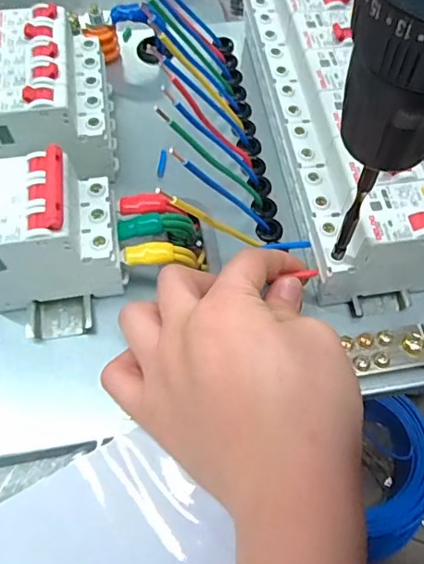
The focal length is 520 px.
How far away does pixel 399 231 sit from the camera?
0.845 ft

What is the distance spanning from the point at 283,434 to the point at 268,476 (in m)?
0.02

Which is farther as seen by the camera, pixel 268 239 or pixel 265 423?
pixel 268 239

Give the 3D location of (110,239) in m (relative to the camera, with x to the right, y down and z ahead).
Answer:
(-0.053, -0.023, 0.283)

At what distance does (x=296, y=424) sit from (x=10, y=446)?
0.16 meters

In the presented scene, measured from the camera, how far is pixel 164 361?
249mm

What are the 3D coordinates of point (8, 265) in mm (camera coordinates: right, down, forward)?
(-102, -8, 273)

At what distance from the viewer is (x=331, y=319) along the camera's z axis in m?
0.31

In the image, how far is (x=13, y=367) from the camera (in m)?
0.30

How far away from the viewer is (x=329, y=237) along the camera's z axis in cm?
28.3

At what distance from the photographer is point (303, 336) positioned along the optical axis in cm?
22.3

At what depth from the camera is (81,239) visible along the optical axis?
28.3 cm

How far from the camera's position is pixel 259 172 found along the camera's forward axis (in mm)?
359

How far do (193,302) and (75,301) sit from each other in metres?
0.09

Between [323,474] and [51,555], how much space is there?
0.15 meters

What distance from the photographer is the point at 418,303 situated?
311mm

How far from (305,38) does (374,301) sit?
17.0 cm

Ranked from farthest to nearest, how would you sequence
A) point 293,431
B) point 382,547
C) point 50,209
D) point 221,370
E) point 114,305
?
point 382,547 → point 114,305 → point 50,209 → point 221,370 → point 293,431

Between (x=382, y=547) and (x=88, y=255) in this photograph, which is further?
(x=382, y=547)

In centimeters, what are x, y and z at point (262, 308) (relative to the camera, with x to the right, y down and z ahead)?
(2.3, 1.2, 23.2)

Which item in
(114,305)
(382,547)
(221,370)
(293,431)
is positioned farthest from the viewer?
(382,547)

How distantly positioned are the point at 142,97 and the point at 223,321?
25.1 centimetres

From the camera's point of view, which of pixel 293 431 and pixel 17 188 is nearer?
pixel 293 431
